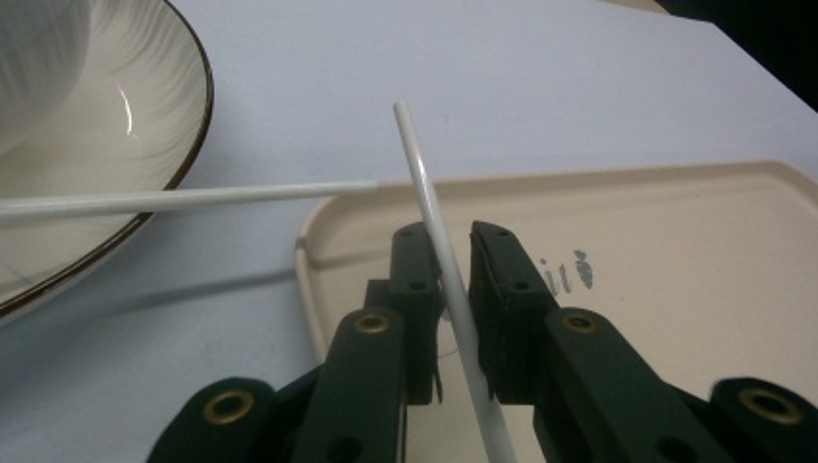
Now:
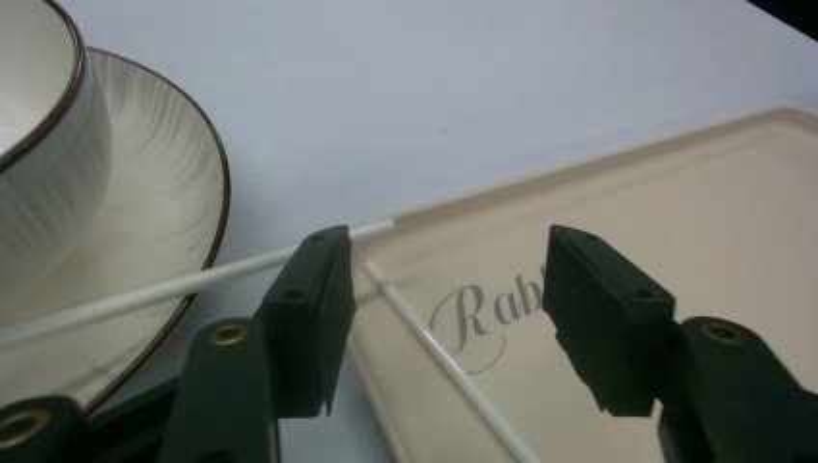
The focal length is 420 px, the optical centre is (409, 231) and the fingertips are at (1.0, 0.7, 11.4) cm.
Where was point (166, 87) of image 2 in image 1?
[163, 6]
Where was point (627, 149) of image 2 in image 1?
[620, 168]
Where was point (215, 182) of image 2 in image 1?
[195, 110]
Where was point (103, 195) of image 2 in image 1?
[66, 94]
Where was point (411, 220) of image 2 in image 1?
[395, 193]
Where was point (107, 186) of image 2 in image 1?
[72, 82]
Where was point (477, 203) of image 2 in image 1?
[464, 189]
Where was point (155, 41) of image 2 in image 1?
out of view
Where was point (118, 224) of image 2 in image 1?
[82, 137]
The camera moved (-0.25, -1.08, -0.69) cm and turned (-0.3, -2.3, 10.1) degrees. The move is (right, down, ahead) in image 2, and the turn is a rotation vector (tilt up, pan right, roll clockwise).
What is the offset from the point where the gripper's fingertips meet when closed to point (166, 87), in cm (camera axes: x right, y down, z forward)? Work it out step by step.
Same point in image 1: (163, 6)
Lens distortion: small
Corrected for the turn = (163, 6) rotated by (0.3, 2.3, -10.1) degrees = (150, 53)
Parallax in y = 53 - 87 = -34 px
Pixels from centre = 53 - 231 = -178 px
Depth = (focal length · move down - pixels from centre · move ahead) / parallax = (420 · (-1.08) - (-178) · (-0.69)) / (-34) = (-453.6 - 122.82) / (-34) = -576.42 / (-34) = 17.0 cm
Right of the camera = (x - centre x) · depth / focal length = (166 - 409) · 17.0 / 420 = -9.8 cm
Down from the camera = (y - centre y) · depth / focal length = (87 - 231) · 17.0 / 420 = -5.8 cm
From the fingertips = (right, down, depth) - fingertips = (-9.8, -5.8, 17.0) - (1.0, 0.7, 11.4) = (-10.8, -6.5, 5.6) cm
Between the fingers? no
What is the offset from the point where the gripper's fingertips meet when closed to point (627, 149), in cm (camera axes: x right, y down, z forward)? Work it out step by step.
Same point in image 1: (620, 168)
Lens distortion: small
Corrected for the turn = (620, 168) rotated by (0.3, 2.3, -10.1) degrees = (627, 126)
Parallax in y = 126 - 149 = -23 px
Pixels from centre = 126 - 231 = -105 px
Depth = (focal length · move down - pixels from centre · move ahead) / parallax = (420 · (-1.08) - (-105) · (-0.69)) / (-23) = (-453.6 - 72.45) / (-23) = -526.05 / (-23) = 22.9 cm
Right of the camera = (x - centre x) · depth / focal length = (627 - 409) · 22.9 / 420 = 11.9 cm
Down from the camera = (y - centre y) · depth / focal length = (149 - 231) · 22.9 / 420 = -4.5 cm
From the fingertips = (right, down, depth) - fingertips = (11.9, -4.5, 22.9) - (1.0, 0.7, 11.4) = (10.9, -5.2, 11.5) cm
Between the fingers? no
